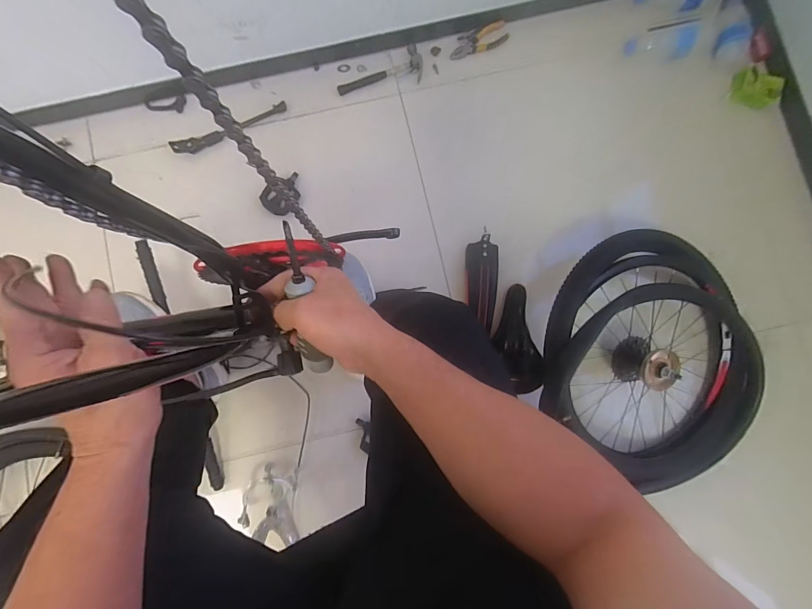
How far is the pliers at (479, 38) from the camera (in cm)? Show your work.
Opposite edges: (449, 57), (509, 34)
Physical size parallel to the image plane ≈ 16.1 cm
Size in the image = √((509 - 449)² + (57 - 34)²) = 64 px
Focal length ≈ 380 px
Depth = focal length · physical size / size in the image = 380 · 16.1 / 64 = 95.6 cm
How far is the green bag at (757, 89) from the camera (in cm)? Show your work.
Opposite edges: (732, 78), (781, 97)
Physical size parallel to the image plane ≈ 11.7 cm
Size in the image = √((781 - 732)² + (97 - 78)²) = 53 px
Depth = focal length · physical size / size in the image = 380 · 11.7 / 53 = 83.9 cm
